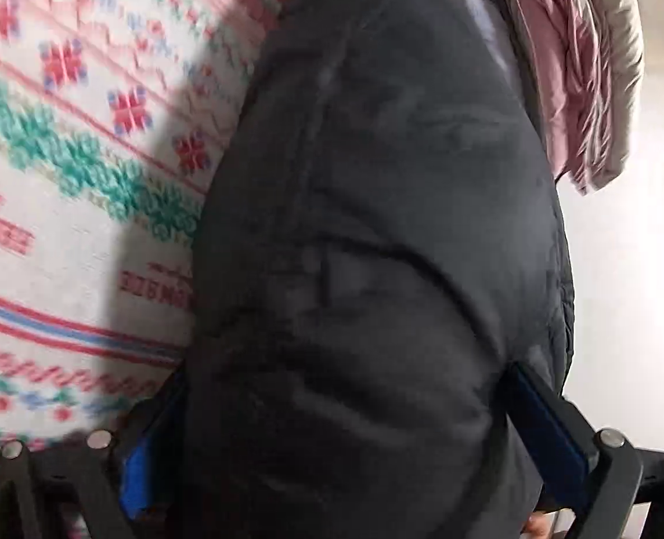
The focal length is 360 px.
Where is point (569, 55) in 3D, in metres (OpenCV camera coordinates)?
(0.463, -0.427, 0.486)

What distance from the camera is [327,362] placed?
0.075 m

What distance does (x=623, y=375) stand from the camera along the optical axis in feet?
3.433

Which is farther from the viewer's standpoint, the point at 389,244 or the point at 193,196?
the point at 193,196

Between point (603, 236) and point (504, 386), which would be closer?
point (504, 386)

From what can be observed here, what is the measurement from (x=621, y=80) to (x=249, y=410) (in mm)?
850

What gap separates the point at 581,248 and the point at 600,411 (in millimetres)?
738

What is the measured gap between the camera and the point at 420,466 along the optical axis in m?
0.070

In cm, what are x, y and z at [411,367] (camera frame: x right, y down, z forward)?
(1.8, 2.2, 7.5)

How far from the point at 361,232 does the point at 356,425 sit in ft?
0.145

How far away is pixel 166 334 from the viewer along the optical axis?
0.372ft

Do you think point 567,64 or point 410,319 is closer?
point 410,319

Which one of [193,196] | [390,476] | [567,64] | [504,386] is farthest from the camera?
[567,64]

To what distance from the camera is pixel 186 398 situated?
8.7 centimetres

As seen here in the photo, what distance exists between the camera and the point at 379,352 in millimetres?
75

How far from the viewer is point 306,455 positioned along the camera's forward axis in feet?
0.236

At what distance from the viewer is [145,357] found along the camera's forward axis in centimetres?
10.5

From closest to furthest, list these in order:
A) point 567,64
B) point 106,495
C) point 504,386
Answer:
point 106,495 < point 504,386 < point 567,64

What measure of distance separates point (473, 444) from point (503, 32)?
0.723 m

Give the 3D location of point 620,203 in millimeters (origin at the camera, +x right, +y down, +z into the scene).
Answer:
(1050, -246, 957)

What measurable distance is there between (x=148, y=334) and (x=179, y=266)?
28mm

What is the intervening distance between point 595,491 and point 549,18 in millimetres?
730

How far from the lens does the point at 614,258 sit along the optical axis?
99.4 cm
